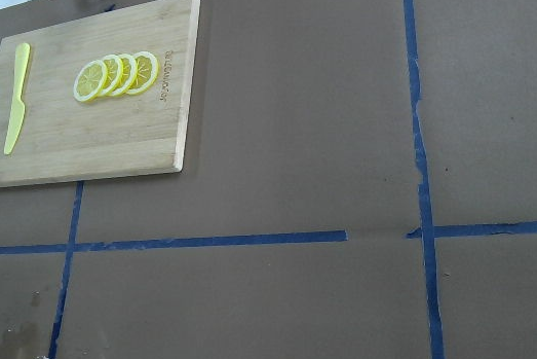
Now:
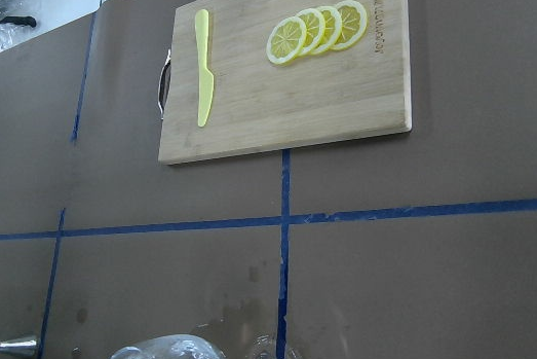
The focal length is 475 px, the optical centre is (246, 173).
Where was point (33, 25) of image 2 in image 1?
out of view
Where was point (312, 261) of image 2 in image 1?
[87, 287]
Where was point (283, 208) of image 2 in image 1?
[70, 236]
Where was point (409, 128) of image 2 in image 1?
[178, 168]
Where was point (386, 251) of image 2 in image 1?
[148, 278]
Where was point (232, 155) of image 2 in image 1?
[33, 184]
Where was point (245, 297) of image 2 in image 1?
[25, 322]
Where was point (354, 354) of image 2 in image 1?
out of view
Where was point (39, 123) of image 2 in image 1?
out of view
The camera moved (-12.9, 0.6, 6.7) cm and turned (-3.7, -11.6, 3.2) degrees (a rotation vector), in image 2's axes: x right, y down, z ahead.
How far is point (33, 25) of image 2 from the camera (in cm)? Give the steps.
Match in image 1: out of view, so can't triangulate
Depth ≈ 117.0 cm
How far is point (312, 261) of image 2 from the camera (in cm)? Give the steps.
Match in image 1: (87, 287)
Lens distortion: small
With the camera's turn undone = (87, 287) rotated by (3.7, 11.6, -3.2) degrees = (195, 256)
Disparity in x = 195 − 312 = -117 px
Pixels from centre = 195 − 246 = -51 px
Depth = (focal length × move right − pixels from centre × move ahead) ÷ disparity = (475 × (-12.9) − (-51) × 6.7) ÷ (-117) = (-6127.5 − (-341.7)) ÷ (-117) = -5785.8 ÷ (-117) = 49.5 cm
